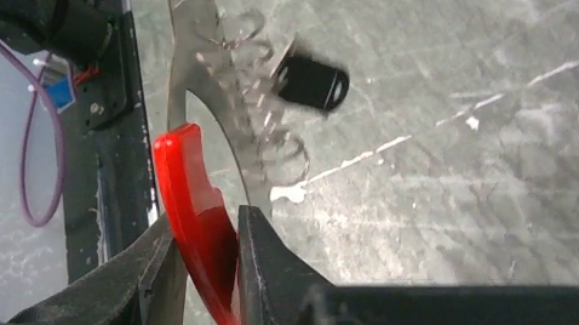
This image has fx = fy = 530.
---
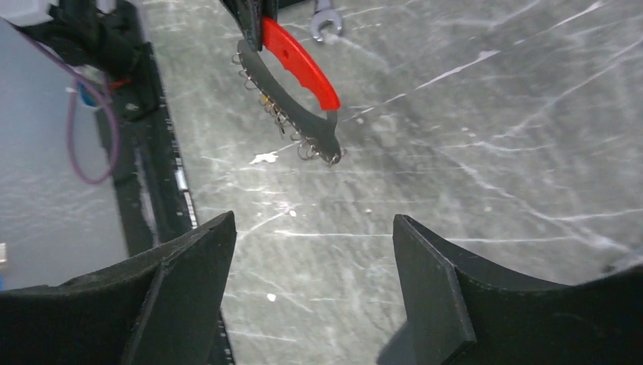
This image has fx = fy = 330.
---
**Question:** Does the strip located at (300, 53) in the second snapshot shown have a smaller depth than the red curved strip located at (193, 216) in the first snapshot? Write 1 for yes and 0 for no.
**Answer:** 0

